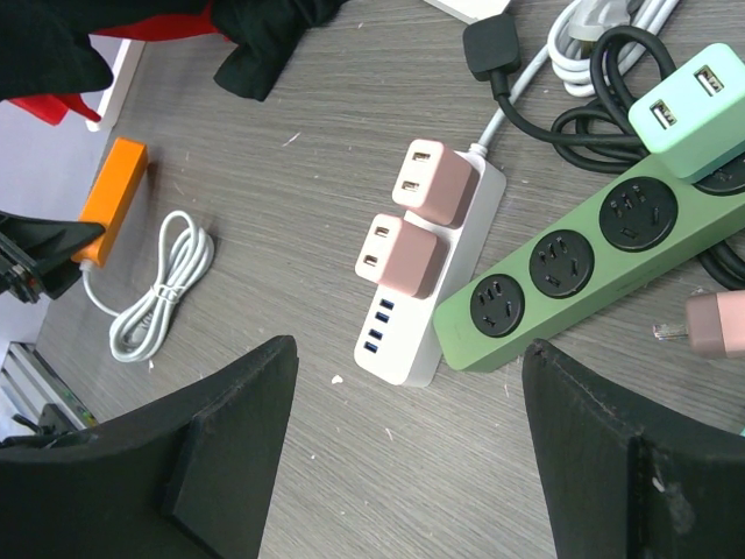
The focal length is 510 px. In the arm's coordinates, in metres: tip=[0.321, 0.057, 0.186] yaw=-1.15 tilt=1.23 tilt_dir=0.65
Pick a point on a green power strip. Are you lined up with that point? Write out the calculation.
Green power strip: at (503, 313)
Where the gripper would land if lowered vertically: (573, 390)
Gap right in the image ~ -0.025 m
Gap up in the image ~ 0.041 m
Image right, in the arm's axes = (cos(yaw), sin(yaw)) = (cos(-1.15), sin(-1.15)) = (0.408, -0.913)
Image up, in the arm's axes = (-sin(yaw), cos(yaw)) = (0.913, 0.408)
Move = gap right * image right + gap up * image up = -0.025 * (0.408, -0.913) + 0.041 * (0.913, 0.408) = (0.027, 0.040) m
Goal = tip + move = (0.321, 0.057) + (0.027, 0.040) = (0.348, 0.097) m
Distance to move = sqrt(0.027**2 + 0.040**2) = 0.048 m
Lined up (within 0.02 m)? 0.048 >= 0.02, so no
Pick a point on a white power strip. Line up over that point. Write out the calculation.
White power strip: at (396, 352)
Where the gripper would land if lowered vertically: (573, 390)
Gap right in the image ~ -0.105 m
Gap up in the image ~ 0.028 m
Image right, in the arm's axes = (cos(yaw), sin(yaw)) = (cos(-1.15), sin(-1.15)) = (0.408, -0.913)
Image up, in the arm's axes = (-sin(yaw), cos(yaw)) = (0.913, 0.408)
Move = gap right * image right + gap up * image up = -0.105 * (0.408, -0.913) + 0.028 * (0.913, 0.408) = (-0.017, 0.107) m
Goal = tip + move = (0.321, 0.057) + (-0.017, 0.107) = (0.304, 0.164) m
Distance to move = sqrt((-0.017)**2 + 0.107**2) = 0.108 m
Lined up before moving (within 0.02 m)? 0.108 >= 0.02, so no
